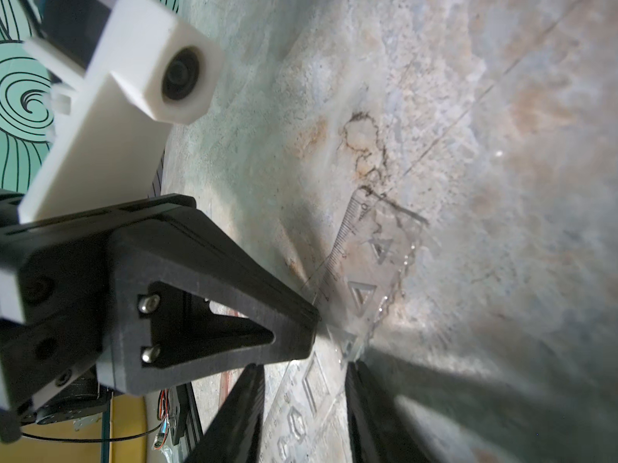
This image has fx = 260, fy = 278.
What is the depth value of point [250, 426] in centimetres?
8.0

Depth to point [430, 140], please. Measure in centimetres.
7.7

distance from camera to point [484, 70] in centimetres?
6.6

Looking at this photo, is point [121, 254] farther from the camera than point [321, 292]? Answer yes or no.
no

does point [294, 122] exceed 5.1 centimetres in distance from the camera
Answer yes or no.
yes

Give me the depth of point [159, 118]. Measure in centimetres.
9.0

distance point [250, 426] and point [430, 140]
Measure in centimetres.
9.7

